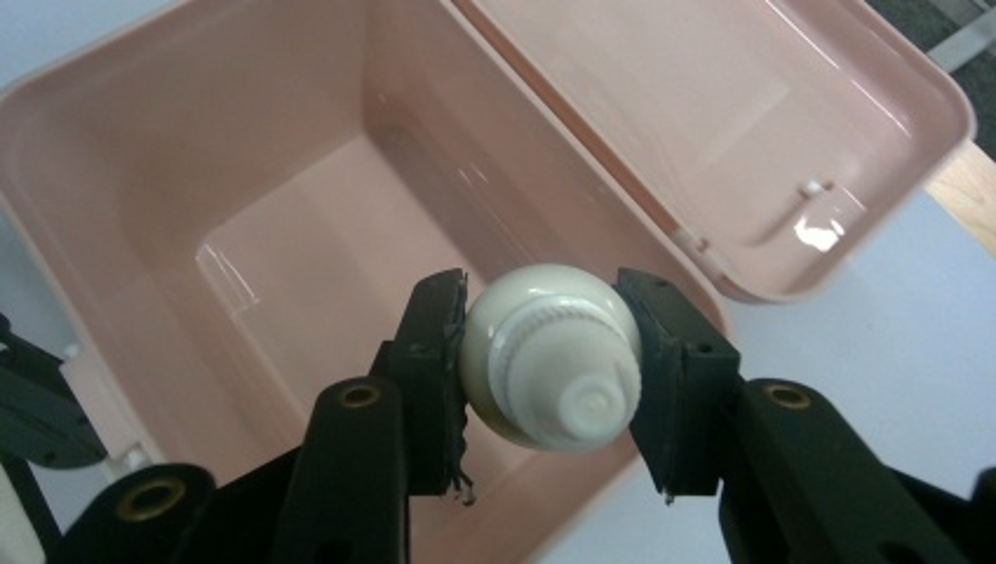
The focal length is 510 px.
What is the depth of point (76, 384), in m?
0.14
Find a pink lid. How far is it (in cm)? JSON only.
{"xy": [762, 111], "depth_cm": 23.2}
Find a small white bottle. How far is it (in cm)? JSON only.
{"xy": [550, 337], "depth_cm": 7.8}
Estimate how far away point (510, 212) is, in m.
0.27
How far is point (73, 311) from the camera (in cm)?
14.8
